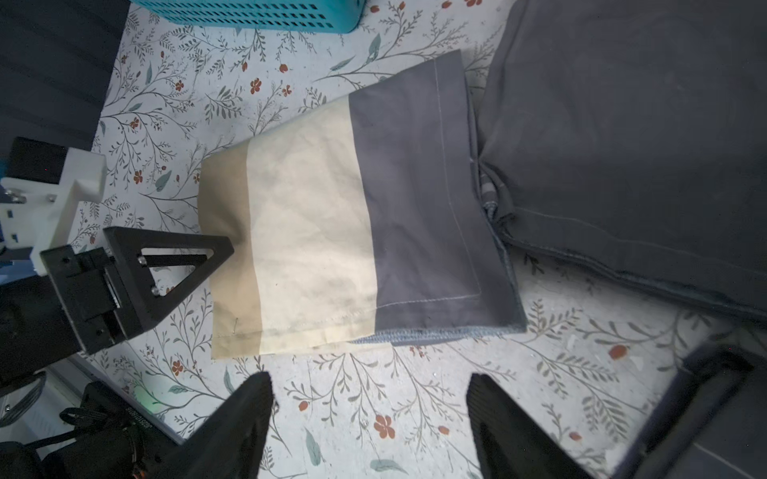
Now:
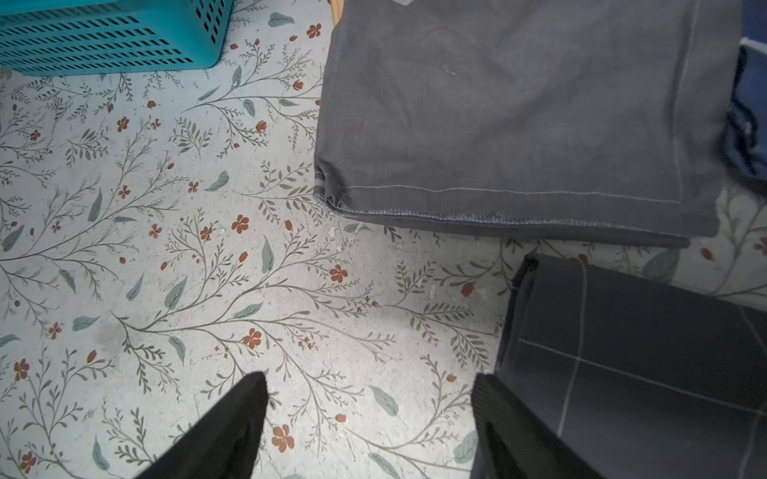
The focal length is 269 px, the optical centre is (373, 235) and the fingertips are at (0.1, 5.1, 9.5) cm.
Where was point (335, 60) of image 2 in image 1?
[514, 47]
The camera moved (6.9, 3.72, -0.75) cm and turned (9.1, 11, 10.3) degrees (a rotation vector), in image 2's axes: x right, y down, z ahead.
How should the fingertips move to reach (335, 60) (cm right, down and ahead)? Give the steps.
Match in image 1: (514, 47)
Lens distortion: small
With the camera's turn undone = (514, 47) rotated by (-9.1, -11, -10.3) degrees = (418, 100)
Shift in x = 418 − 335 = 83 px
Pixels from centre = 418 − 373 = 45 px
Depth = (focal length × move right − pixels from centre × move ahead) / shift = (269 × 6.9 − 45 × (-0.75)) / 83 = (1856.1 − (-33.75)) / 83 = 1889.85 / 83 = 22.8 cm
Right of the camera ≈ -3.2 cm
Down from the camera ≈ -13.9 cm
Offset = (right, down, depth) − fingertips = (-3.2, -13.9, 22.8) − (0.1, 5.1, 9.5) = (-3.3, -19.0, 13.3) cm
If I closed now, would that point be between the fingertips? no
